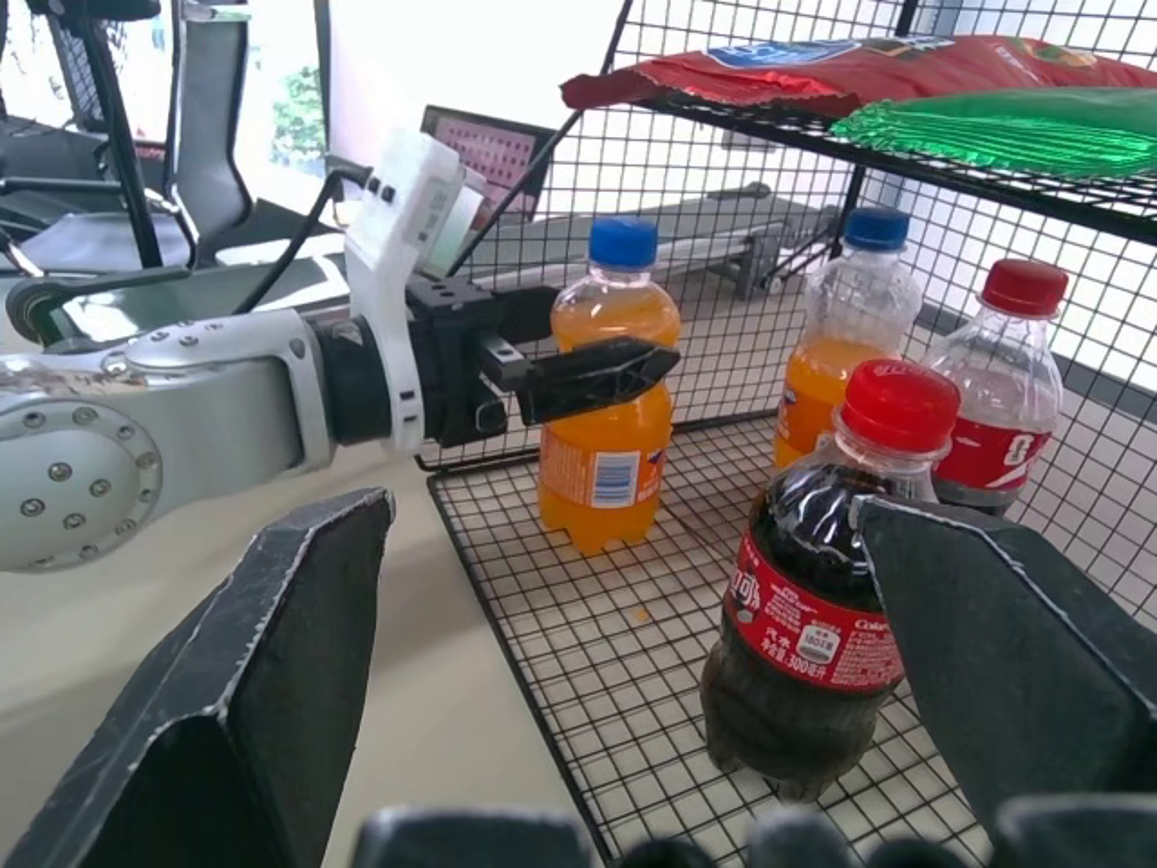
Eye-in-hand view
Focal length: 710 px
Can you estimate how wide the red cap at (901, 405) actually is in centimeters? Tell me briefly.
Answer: Approximately 2.9 cm.
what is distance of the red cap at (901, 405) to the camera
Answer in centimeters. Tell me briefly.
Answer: About 19.1 cm from the camera.
